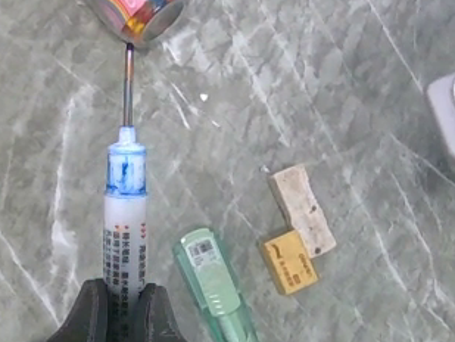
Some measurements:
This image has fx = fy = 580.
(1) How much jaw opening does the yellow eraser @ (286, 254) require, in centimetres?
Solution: ~2.5 cm
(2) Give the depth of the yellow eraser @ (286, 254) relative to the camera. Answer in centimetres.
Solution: ~33.2 cm
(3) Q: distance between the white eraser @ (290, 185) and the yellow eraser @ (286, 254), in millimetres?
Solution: ~42 mm
